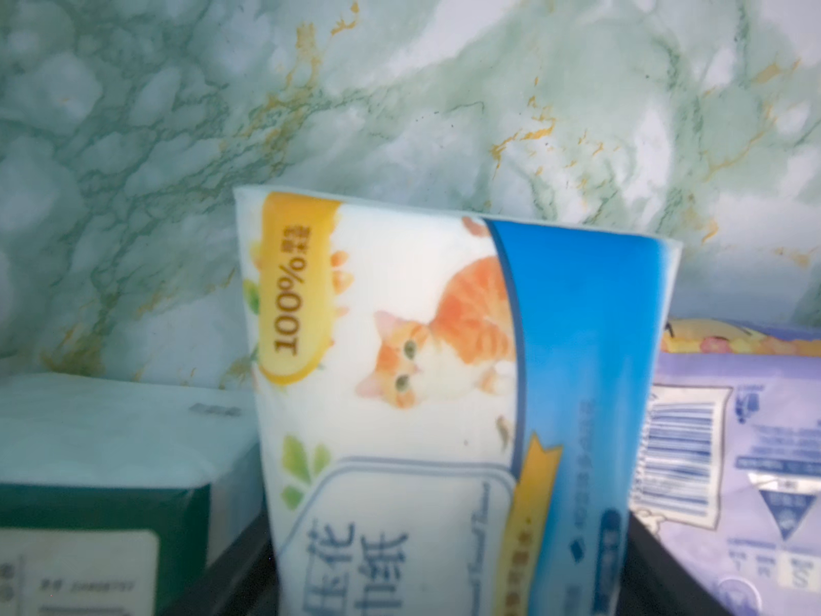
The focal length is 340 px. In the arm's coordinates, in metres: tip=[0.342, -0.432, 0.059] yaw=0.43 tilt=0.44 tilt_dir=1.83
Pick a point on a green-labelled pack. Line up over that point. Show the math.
Green-labelled pack: at (63, 453)
Going straight down, the gripper lands at: (430, 420)
Error right in the picture ≈ -0.091 m
Error up in the picture ≈ 0.014 m (measured in the arm's xy plane; from this camera angle, the point appears below the landing spot)
Picture right, in the arm's axes = (cos(yaw), sin(yaw)) = (cos(0.43), sin(0.43)) = (0.909, 0.417)
Picture up, in the arm's axes = (-sin(yaw), cos(yaw)) = (-0.417, 0.909)
Move = error right * picture right + error up * picture up = -0.091 * (0.909, 0.417) + 0.014 * (-0.417, 0.909) = (-0.089, -0.025) m
New position = tip + move = (0.342, -0.432) + (-0.089, -0.025) = (0.253, -0.457) m
Distance to move = sqrt((-0.089)^2 + (-0.025)^2) = 0.092 m
Lined up before the move (within 0.02 m)? 0.092 >= 0.02, so no
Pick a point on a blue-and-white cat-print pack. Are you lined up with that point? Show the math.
Blue-and-white cat-print pack: at (436, 373)
Going straight down, the gripper lands at: (430, 420)
Error right in the picture ≈ -0.003 m
Error up in the picture ≈ 0.037 m
Picture right, in the arm's axes = (cos(yaw), sin(yaw)) = (cos(0.43), sin(0.43)) = (0.909, 0.417)
Picture up, in the arm's axes = (-sin(yaw), cos(yaw)) = (-0.417, 0.909)
Move = error right * picture right + error up * picture up = -0.003 * (0.909, 0.417) + 0.037 * (-0.417, 0.909) = (-0.018, 0.032) m
New position = tip + move = (0.342, -0.432) + (-0.018, 0.032) = (0.324, -0.400) m
Distance to move = sqrt((-0.018)^2 + 0.032^2) = 0.037 m
Lined up (within 0.02 m)? 0.037 >= 0.02, so no
